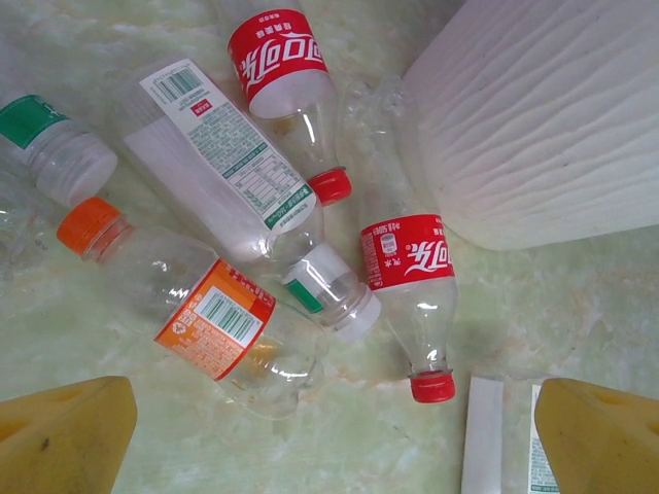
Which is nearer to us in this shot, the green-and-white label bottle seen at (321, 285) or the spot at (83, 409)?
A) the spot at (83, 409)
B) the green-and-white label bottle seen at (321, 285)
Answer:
A
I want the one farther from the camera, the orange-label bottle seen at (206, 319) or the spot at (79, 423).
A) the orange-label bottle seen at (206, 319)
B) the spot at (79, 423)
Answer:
A
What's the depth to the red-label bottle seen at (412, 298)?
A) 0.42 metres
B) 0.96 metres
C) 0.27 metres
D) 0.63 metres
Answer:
C
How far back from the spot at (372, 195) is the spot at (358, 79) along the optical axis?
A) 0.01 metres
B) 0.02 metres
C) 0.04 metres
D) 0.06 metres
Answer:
D
